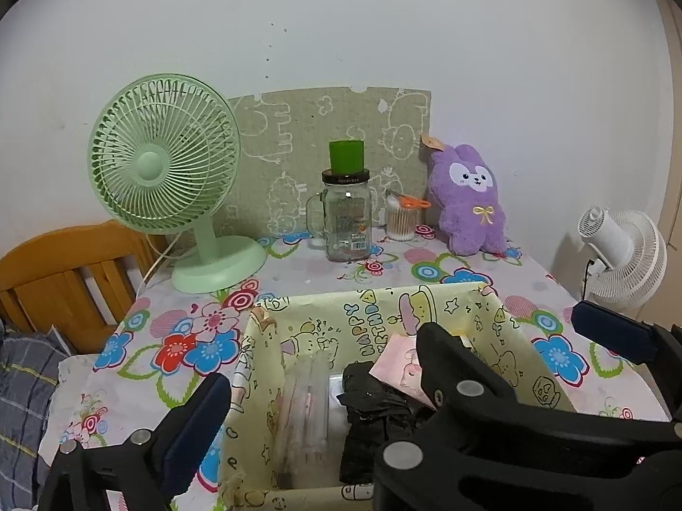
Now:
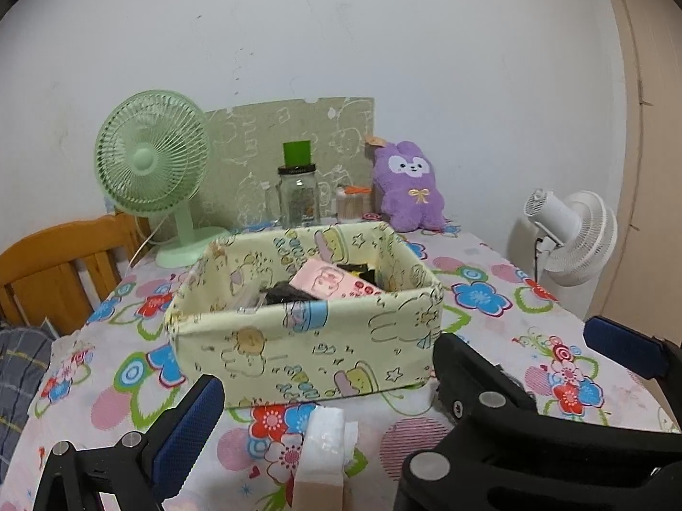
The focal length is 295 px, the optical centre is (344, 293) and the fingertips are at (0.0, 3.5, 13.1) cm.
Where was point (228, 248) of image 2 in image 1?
[279, 314]
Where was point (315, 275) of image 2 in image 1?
[404, 361]
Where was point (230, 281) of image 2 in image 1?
[281, 352]
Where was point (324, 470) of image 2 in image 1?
out of view
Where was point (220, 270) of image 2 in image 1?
[270, 344]
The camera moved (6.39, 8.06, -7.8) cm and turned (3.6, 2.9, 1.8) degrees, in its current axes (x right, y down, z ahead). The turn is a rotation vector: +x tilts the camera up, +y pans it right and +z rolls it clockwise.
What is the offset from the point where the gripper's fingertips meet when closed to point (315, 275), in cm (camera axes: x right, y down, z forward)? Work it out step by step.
In image 1: (404, 361)
Lens distortion: small
Corrected for the turn = (404, 361) rotated by (-3.6, -2.9, -1.8) degrees = (392, 378)
Shift in y = 378 - 275 = 103 px
Pixels from centre = 378 - 293 = 85 px
Depth = (focal length * move down - pixels from centre * move ahead) / shift = (295 * 8.06 - 85 * (-7.8)) / 103 = (2377.7 - (-663)) / 103 = 3040.7 / 103 = 29.5 cm
Right of the camera = (x - centre x) * depth / focal length = (315 - 344) * 29.5 / 295 = -2.9 cm
Down from the camera = (y - centre y) * depth / focal length = (275 - 293) * 29.5 / 295 = -1.8 cm
From the fingertips = (right, down, depth) - fingertips = (-2.9, -1.8, 29.5) - (0.0, 3.5, 13.1) = (-2.9, -5.3, 16.4) cm
Would the fingertips close on that exact spot? no
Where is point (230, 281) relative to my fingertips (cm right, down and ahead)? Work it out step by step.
In image 1: (281, 352)
Lens distortion: small
Corrected for the turn = (281, 352) rotated by (-3.6, -2.9, -1.8) degrees = (266, 375)
Shift in y = 375 - 281 = 94 px
Pixels from centre = 375 - 293 = 82 px
Depth = (focal length * move down - pixels from centre * move ahead) / shift = (295 * 8.06 - 82 * (-7.8)) / 94 = (2377.7 - (-639.6)) / 94 = 3017.3 / 94 = 32.1 cm
Right of the camera ~ -13.0 cm
Down from the camera ~ -1.3 cm
From the fingertips = (right, down, depth) - fingertips = (-13.0, -1.3, 32.1) - (0.0, 3.5, 13.1) = (-13.0, -4.8, 19.0) cm
Would the fingertips close on that exact spot? no
